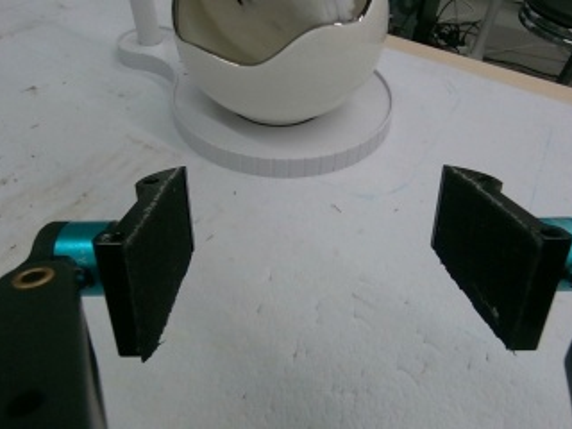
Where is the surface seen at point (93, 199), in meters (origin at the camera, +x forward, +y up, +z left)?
(0.232, 0.009, 0.116)

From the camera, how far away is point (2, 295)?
0.064 metres

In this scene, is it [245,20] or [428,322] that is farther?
[245,20]

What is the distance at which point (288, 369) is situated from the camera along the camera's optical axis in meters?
0.170

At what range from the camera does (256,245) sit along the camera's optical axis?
214 mm

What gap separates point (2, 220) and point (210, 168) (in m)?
0.123

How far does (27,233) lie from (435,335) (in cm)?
22.1

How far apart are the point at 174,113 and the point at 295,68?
10.9 centimetres

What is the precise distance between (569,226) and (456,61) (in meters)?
0.333

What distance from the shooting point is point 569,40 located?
0.797 meters

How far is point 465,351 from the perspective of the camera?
17.8cm

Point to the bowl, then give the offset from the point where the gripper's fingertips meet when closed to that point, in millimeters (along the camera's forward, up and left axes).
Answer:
[279,61], offset (91, 87, 11)

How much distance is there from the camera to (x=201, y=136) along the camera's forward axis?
25.6cm

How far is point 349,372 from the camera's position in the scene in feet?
0.555

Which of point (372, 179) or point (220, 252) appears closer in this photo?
point (220, 252)

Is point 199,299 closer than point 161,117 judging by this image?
Yes

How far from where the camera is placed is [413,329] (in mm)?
184

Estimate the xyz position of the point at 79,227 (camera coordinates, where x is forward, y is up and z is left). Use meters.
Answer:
(0.084, -0.003, 0.045)
